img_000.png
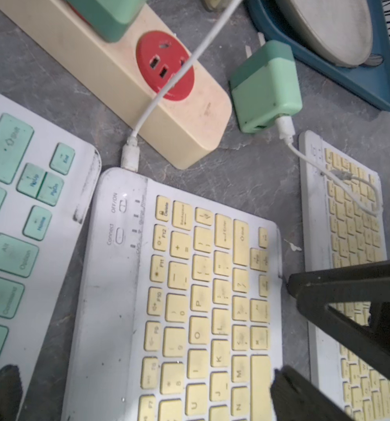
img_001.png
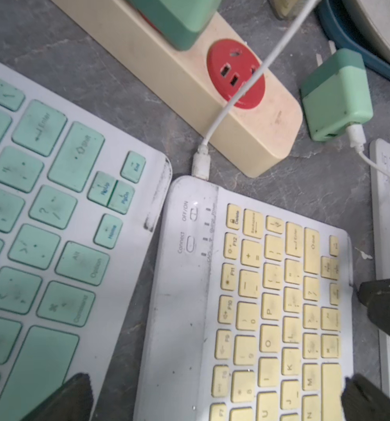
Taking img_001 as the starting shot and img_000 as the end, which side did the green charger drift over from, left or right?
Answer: right
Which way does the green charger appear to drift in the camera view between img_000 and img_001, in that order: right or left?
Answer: right
